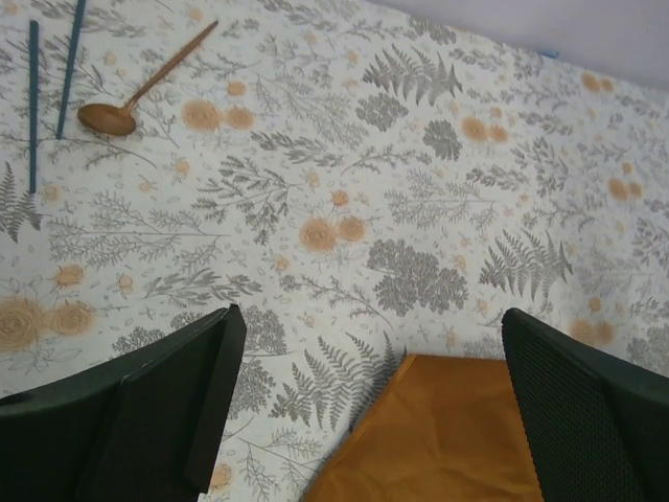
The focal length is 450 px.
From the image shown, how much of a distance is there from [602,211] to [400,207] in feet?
1.105

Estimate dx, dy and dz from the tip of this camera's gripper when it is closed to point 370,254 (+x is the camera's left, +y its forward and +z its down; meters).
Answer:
(-0.030, 0.357, -0.016)

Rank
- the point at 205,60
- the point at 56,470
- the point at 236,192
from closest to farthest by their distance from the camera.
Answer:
the point at 56,470 → the point at 236,192 → the point at 205,60

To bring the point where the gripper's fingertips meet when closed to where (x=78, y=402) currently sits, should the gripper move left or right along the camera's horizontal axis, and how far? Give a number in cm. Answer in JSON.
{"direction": "left", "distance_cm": 5.2}

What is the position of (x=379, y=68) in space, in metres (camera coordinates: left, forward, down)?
(-0.062, 0.600, -0.244)

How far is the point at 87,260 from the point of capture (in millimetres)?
425

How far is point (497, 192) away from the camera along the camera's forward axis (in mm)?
590

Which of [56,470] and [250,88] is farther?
[250,88]

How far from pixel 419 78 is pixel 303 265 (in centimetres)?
32.4

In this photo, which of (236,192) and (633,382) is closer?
(633,382)

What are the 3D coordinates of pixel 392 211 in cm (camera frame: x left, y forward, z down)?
(-7.0, 53.2, -4.6)

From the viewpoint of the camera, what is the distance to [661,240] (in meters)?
0.656

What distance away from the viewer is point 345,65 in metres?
0.584

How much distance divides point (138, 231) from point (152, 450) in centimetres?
38.7

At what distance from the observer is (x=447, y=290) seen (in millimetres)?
519

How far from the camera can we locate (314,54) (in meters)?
0.575

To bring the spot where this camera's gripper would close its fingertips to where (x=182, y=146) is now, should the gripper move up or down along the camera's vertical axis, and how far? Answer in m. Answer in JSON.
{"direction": "up", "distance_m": 0.129}

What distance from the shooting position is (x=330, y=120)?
0.550m

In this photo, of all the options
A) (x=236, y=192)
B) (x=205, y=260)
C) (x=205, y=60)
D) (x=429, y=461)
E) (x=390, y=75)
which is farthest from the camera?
(x=390, y=75)

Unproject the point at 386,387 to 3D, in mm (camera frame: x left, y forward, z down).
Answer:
(-51, 436, 134)

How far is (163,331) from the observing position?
423 millimetres

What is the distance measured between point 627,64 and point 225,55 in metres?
0.678

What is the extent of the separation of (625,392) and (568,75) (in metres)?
0.797

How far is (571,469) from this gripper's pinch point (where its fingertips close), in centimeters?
7.4

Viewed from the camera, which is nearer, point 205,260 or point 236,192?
point 205,260

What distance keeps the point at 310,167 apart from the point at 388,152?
4.15 inches

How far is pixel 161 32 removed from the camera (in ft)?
1.716
